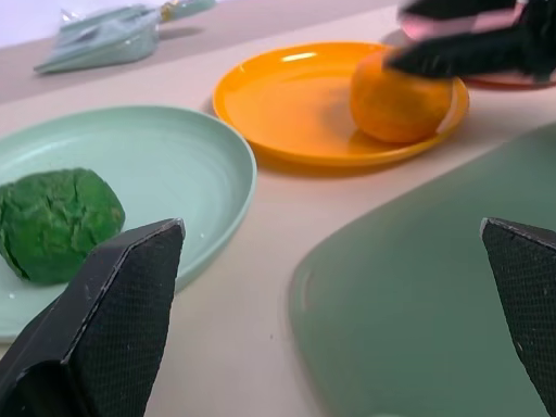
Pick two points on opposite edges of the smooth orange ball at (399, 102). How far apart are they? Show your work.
Actual span ~ 7.1 cm
Opposite edges: (351, 78), (444, 124)
Span in pixels = sqrt((444 - 351)**2 + (124 - 78)**2) = 104 px
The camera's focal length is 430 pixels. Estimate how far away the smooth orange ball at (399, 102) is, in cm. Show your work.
Distance from the camera = focal length * actual span / span in pixels = 430 * 7.1 / 104 = 29.4 cm
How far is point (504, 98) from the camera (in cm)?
35.8
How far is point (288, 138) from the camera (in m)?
0.314
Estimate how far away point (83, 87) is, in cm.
41.9
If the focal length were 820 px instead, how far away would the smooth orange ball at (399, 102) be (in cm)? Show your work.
Distance from the camera = focal length * actual span / span in pixels = 820 * 7.1 / 104 = 56.0 cm
